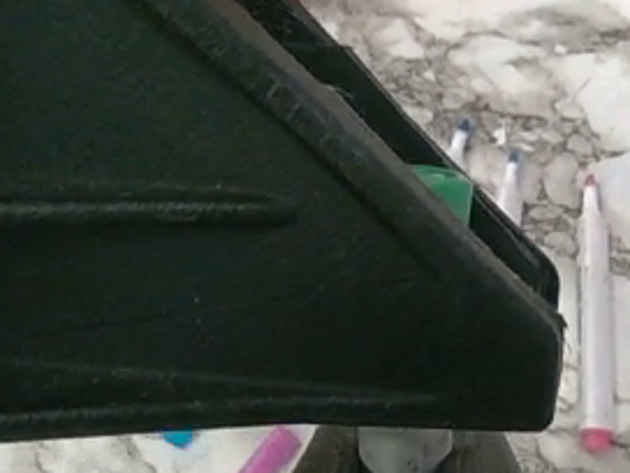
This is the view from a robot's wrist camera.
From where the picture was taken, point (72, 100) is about 3.9 inches away.
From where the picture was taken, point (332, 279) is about 3.9 inches away.
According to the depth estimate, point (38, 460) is 17.2 inches from the camera.
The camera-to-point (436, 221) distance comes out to 3.7 inches.
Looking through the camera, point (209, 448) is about 15.7 inches away.
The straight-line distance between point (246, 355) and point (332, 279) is 0.5 inches.
